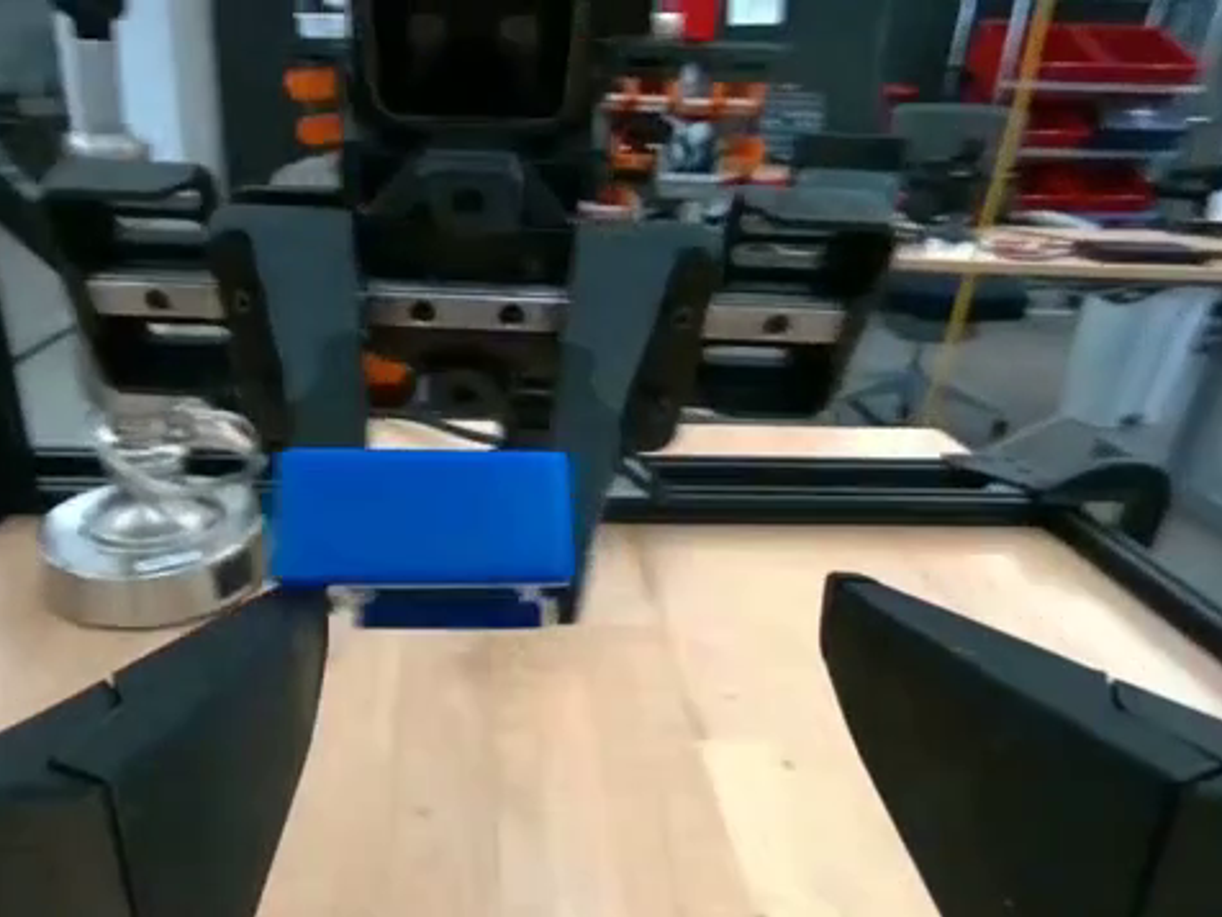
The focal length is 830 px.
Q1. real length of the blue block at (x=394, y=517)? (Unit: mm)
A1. I'd put the blue block at (x=394, y=517) at 36 mm.

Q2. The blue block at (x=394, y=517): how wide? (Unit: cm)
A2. 1.7 cm

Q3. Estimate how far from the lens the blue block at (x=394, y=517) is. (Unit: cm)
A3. Somewhere near 10.1 cm.

